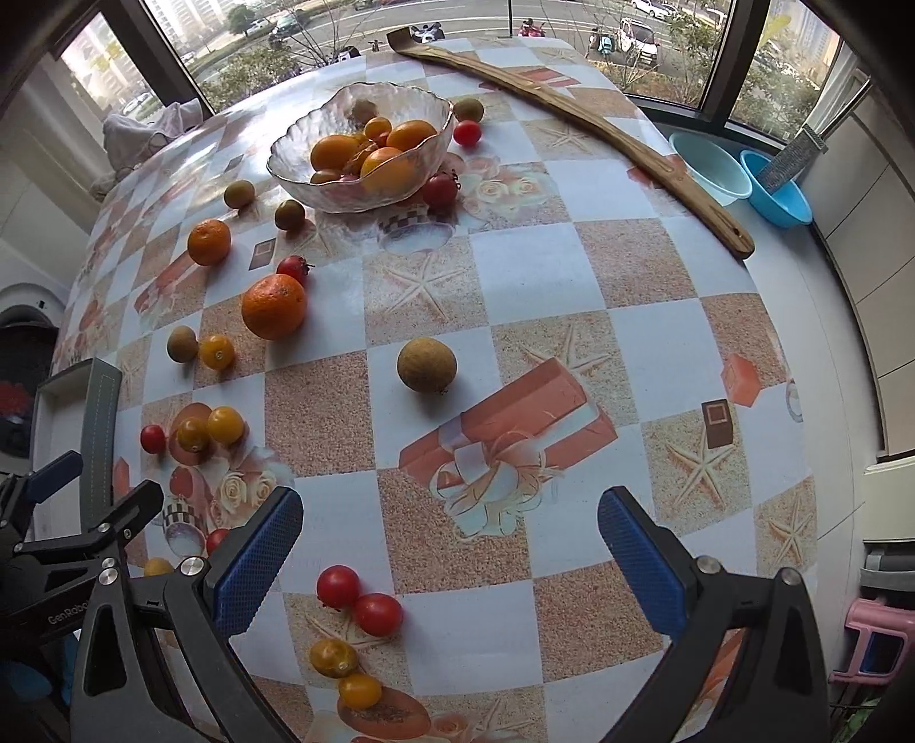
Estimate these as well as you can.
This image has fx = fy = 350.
Please report the distance between the lens and the long wooden stick. Reply in plain English. Answer: Around 20.3 centimeters.
Would you mind estimating how wide the brown fruit is? Reply in plain English. Answer: Looks like 2.8 centimeters.
